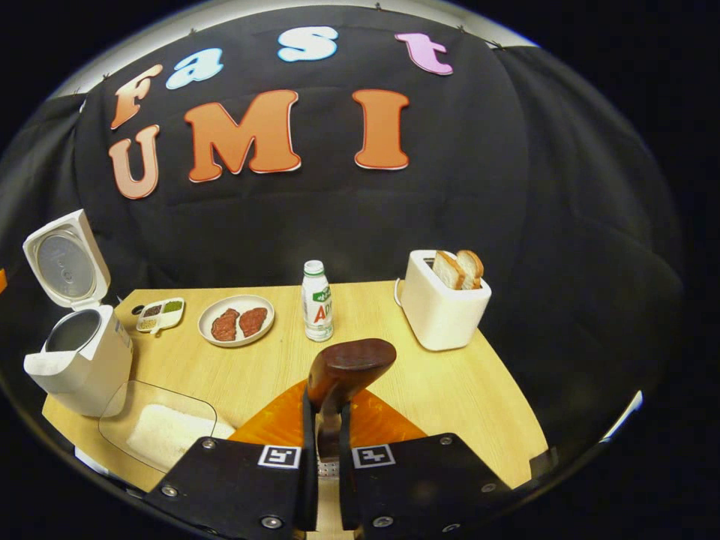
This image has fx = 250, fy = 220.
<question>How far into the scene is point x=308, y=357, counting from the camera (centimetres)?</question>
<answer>Depth: 46.4 centimetres.</answer>
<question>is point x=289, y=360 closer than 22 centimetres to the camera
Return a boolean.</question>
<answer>False</answer>
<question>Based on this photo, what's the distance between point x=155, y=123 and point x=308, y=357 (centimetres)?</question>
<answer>That's roughly 94.4 centimetres.</answer>
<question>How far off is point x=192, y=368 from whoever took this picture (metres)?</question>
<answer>Roughly 0.391 metres from the viewpoint.</answer>
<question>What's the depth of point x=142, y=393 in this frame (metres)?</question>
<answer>It's roughly 0.278 metres from the lens.</answer>
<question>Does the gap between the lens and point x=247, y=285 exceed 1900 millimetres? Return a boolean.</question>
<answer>False</answer>
